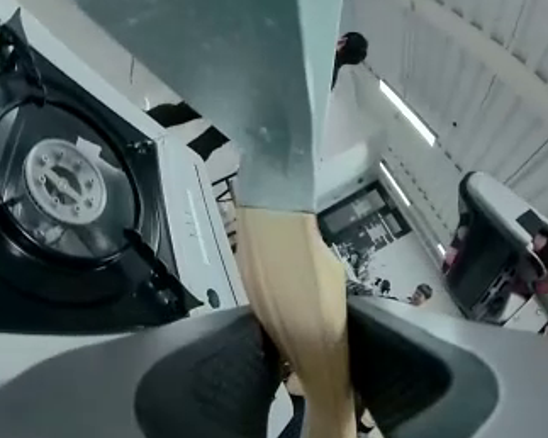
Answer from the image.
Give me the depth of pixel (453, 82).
220.7 centimeters
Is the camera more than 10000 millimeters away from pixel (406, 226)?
no
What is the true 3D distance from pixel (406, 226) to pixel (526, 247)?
628.0 centimeters
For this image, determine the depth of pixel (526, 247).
13.5 centimeters
